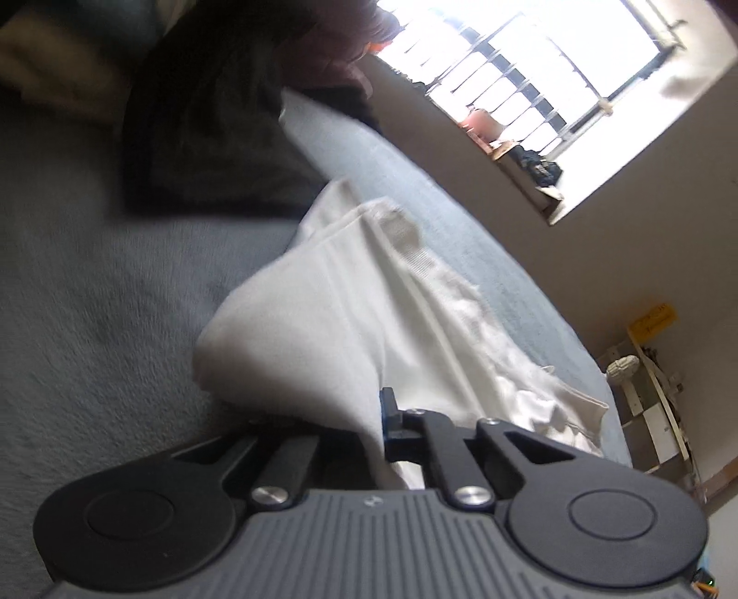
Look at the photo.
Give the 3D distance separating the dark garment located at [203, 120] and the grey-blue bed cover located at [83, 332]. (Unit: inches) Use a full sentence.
The real-world distance between the dark garment located at [203, 120] and the grey-blue bed cover located at [83, 332] is approximately 8.0in.
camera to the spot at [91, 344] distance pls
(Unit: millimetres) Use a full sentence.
The z-distance from the camera to the spot at [91, 344] is 112mm.
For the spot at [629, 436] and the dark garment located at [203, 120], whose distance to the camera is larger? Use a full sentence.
Between the spot at [629, 436] and the dark garment located at [203, 120], the object deeper in the scene is the spot at [629, 436].
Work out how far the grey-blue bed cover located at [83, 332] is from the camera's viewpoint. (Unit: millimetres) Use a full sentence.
The range from the camera to the grey-blue bed cover located at [83, 332] is 111mm.
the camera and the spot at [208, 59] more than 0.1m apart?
yes
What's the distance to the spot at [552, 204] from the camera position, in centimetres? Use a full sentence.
In this image, the depth of the spot at [552, 204] is roughly 140.8cm.
